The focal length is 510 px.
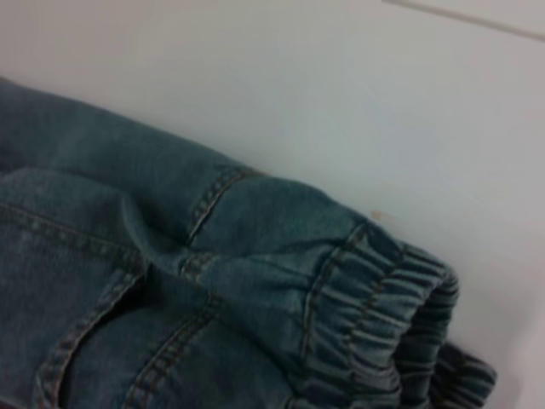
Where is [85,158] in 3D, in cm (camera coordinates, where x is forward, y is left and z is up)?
(27.9, 10.4, 2.6)

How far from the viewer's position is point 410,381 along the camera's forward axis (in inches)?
8.73

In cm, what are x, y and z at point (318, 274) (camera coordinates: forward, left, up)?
(21.6, -1.7, -2.9)

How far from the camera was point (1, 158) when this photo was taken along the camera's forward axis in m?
0.311

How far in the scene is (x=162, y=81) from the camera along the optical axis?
0.345m

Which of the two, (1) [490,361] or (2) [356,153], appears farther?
(2) [356,153]

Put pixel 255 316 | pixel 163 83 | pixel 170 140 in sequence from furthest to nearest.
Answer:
pixel 163 83
pixel 170 140
pixel 255 316

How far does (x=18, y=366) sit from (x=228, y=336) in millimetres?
91

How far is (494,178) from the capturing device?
274 millimetres

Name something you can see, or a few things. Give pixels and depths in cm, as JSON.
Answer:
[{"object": "gathered waist", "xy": [375, 298], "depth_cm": 20.8}]

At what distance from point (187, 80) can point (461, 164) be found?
180 mm

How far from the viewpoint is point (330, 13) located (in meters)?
0.344

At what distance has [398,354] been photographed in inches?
8.73

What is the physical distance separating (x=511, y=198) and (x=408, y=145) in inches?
2.38

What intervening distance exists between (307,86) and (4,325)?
210mm

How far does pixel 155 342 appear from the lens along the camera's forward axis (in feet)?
0.745

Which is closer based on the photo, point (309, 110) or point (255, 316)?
point (255, 316)

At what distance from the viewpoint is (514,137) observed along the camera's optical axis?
0.924 ft
